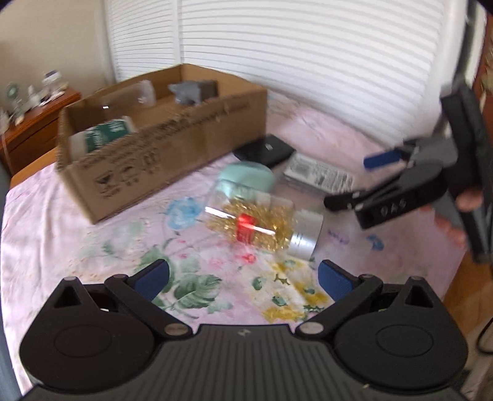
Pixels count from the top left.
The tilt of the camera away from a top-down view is 42 degrees.
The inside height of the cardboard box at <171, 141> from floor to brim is 0.065 meters.
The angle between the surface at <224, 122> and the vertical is 1 degree.
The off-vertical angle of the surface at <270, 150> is 89 degrees.
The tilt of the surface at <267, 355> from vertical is 51 degrees.
